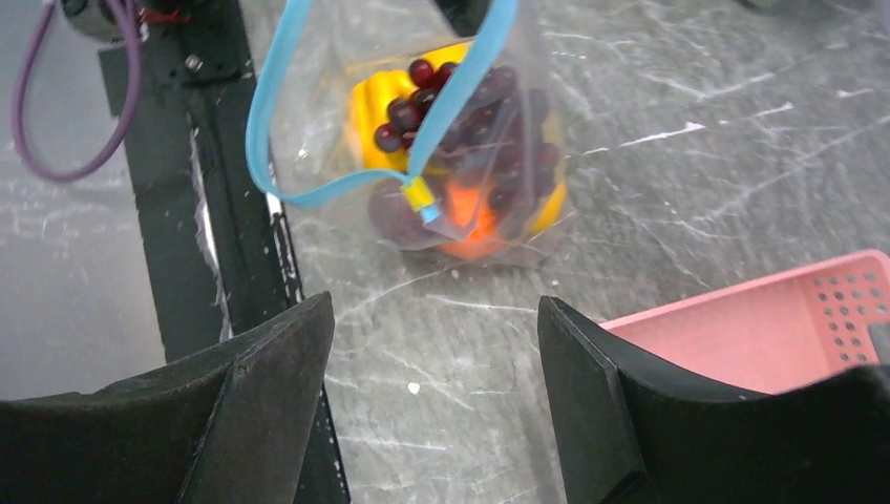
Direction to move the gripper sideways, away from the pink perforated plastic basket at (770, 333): left.
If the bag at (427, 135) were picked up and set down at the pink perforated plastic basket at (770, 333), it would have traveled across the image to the right.
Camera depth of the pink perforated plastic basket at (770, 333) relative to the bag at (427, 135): farther.
